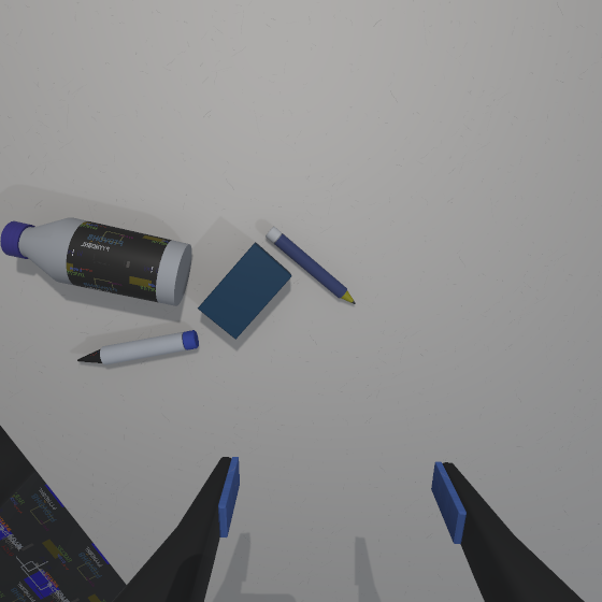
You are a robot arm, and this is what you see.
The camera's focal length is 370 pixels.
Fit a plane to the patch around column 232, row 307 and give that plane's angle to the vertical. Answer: approximately 90°
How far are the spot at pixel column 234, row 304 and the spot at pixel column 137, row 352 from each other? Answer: approximately 108 millimetres
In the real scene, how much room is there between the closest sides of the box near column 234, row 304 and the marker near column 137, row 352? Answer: approximately 26 millimetres
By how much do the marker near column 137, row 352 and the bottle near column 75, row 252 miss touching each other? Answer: approximately 33 millimetres
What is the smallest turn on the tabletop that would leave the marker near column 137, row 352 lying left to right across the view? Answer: approximately 9°
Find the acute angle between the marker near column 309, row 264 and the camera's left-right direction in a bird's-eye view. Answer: approximately 40°
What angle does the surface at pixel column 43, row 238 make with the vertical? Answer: approximately 54°
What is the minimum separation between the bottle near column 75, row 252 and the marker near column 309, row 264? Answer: approximately 70 millimetres
